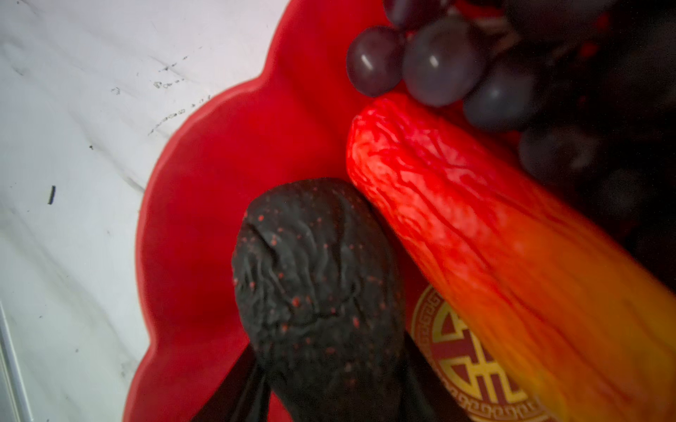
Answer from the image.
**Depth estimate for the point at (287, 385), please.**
Depth: 62 mm.

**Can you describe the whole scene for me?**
A red dish with a scalloped edge sits on a white, marble-patterned surface. In it are a dark, wrinkled object with reddish specks, a long red and orange-yellow object, and a bunch of dark grapes. A round gold emblem shows on the bottom of the dish.

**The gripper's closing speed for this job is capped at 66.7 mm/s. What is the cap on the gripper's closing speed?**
66.7 mm/s

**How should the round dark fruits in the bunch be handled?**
Gently, with a light grip

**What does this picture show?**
It shows a close view of a red scalloped dish holding dark grapes, a wrinkled black object and a long red-to-yellow object.

